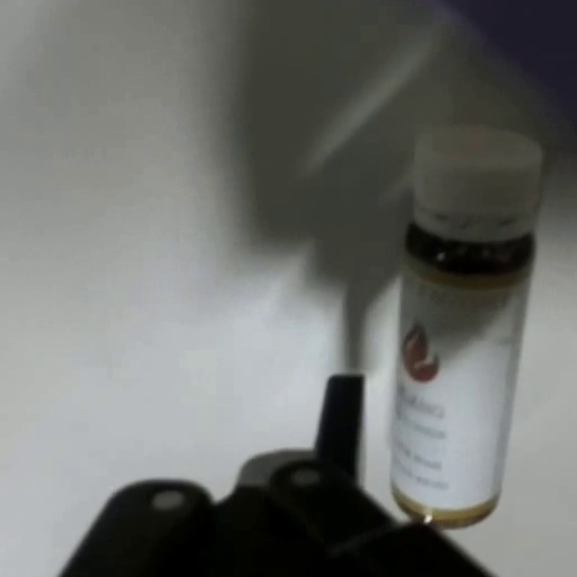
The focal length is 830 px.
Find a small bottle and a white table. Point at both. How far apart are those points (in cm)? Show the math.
Small bottle: pixel (457, 402), depth ≈ 15.8 cm
White table: pixel (12, 369), depth ≈ 17.9 cm
Difference in the image plane ≈ 9.5 cm
Depth difference = 17.9 − 15.8 = 2.1 cm
Distance = √(difference in the image plane² + depth difference²) = √(9.5² + 2.1²) = 9.7 cm
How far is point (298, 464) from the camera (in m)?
0.12
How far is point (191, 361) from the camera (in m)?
0.18
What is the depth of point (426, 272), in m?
0.15
